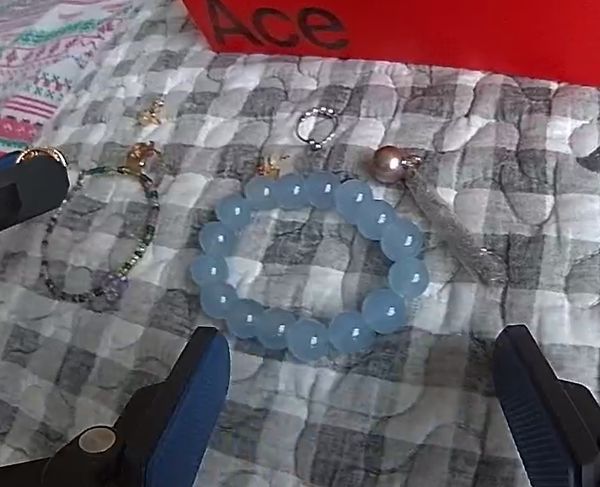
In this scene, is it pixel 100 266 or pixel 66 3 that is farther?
pixel 66 3

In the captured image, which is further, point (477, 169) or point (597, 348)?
point (477, 169)

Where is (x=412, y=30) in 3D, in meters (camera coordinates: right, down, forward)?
(0.039, -0.076, 0.172)

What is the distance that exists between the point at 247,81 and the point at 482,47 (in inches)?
4.04

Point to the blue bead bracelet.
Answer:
[309,267]

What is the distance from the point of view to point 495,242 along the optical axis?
0.461 feet

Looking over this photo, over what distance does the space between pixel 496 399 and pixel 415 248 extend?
4.9 cm

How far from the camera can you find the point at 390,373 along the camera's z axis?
133 millimetres

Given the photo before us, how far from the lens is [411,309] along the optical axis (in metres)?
0.140

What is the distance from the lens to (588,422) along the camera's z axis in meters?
0.075

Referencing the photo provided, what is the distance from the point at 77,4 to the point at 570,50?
47.5 centimetres

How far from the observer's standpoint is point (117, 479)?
0.249 feet

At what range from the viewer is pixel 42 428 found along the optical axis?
6.36 inches

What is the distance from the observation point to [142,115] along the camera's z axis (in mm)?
229

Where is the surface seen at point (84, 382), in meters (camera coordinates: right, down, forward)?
(-0.076, 0.049, 0.165)

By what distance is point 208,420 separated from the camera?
0.105 m

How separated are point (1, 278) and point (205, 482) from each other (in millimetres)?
141
